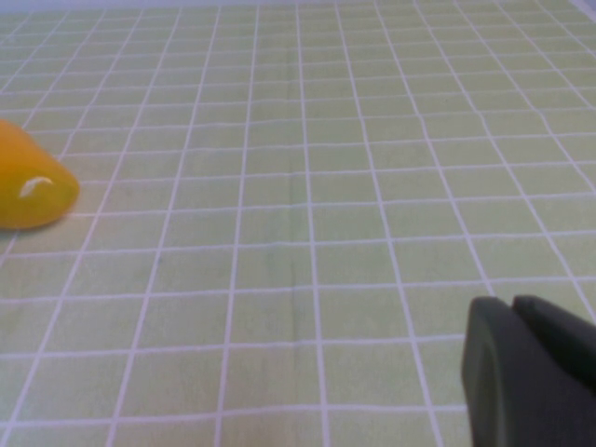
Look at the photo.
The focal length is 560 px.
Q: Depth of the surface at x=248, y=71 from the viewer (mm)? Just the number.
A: 605
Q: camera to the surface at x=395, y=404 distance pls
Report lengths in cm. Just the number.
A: 28.5
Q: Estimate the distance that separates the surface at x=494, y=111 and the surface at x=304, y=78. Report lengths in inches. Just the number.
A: 7.6
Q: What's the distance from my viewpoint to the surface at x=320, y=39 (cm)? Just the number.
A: 67.6
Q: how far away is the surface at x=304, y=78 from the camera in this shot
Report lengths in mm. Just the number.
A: 592
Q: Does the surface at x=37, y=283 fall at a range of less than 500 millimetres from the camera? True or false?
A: True.
